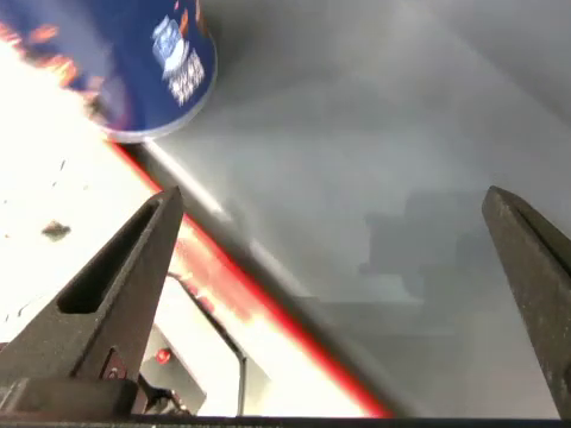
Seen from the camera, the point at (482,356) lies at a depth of 148 millimeters.
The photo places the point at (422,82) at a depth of 173 millimeters.
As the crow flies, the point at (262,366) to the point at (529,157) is 146 millimeters.
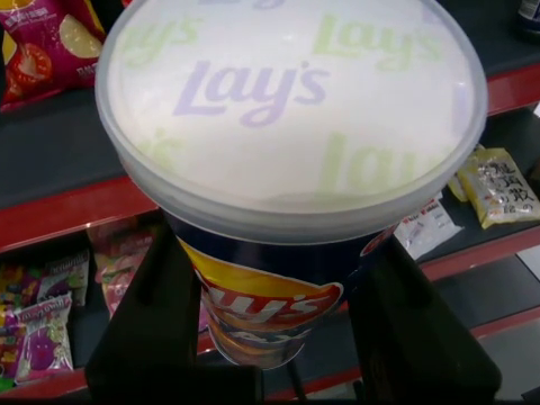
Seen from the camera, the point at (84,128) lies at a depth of 393 millimeters.
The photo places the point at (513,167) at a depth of 833 millimeters.
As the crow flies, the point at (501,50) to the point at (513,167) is 517 millimeters.
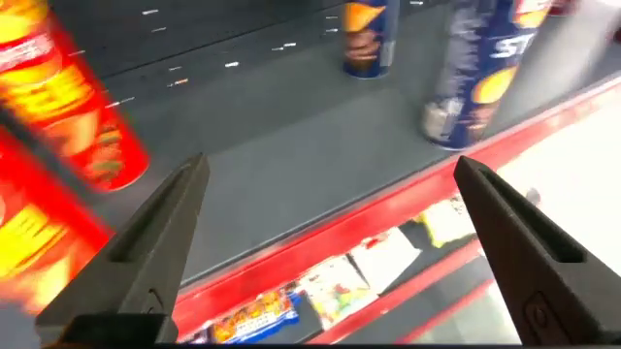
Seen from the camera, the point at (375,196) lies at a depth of 315 millimeters.
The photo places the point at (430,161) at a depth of 335 millimeters.
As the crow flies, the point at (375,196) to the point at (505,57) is 162 millimeters.
